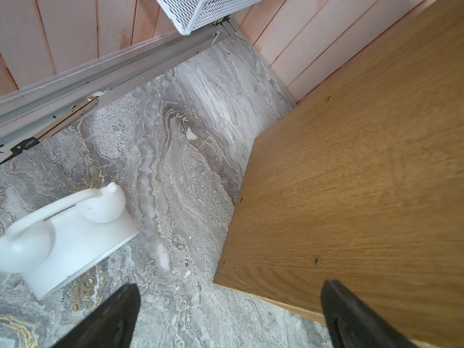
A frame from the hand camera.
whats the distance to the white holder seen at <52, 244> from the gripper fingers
0.133 m
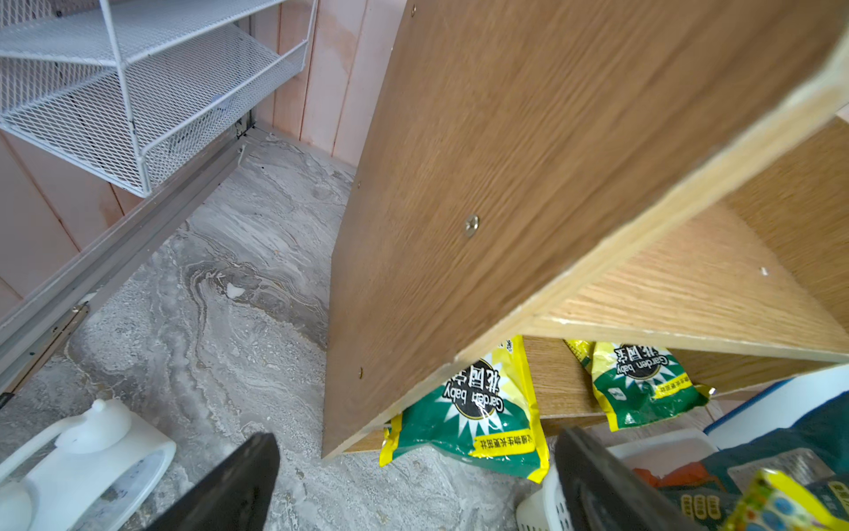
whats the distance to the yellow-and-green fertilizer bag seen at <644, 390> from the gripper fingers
0.260 m
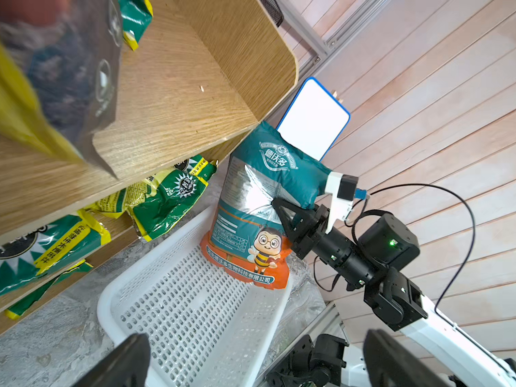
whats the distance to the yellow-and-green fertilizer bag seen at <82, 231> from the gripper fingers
0.215 m
